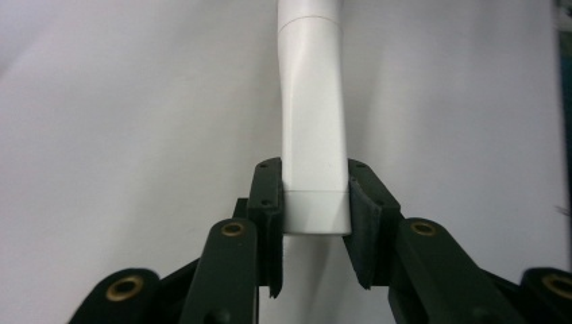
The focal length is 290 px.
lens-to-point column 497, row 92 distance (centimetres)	15
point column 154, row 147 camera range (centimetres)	16
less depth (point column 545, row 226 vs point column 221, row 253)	point column 221, row 253
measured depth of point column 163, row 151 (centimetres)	16
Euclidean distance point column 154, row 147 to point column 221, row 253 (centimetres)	12
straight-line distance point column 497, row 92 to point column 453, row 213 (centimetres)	7
